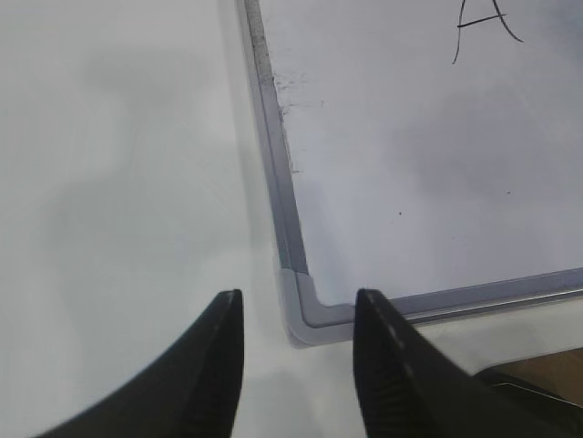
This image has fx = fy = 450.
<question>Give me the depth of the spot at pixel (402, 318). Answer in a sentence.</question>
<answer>From where the picture was taken, the spot at pixel (402, 318) is about 0.100 m away.</answer>
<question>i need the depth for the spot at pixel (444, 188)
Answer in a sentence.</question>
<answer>The camera sees the spot at pixel (444, 188) at a depth of 0.307 m.</answer>
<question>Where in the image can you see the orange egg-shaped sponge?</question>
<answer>I can't find the orange egg-shaped sponge in this picture.</answer>
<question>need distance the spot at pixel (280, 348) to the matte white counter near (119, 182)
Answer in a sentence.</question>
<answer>The distance separating the spot at pixel (280, 348) and the matte white counter near (119, 182) is roughly 0.154 m.</answer>
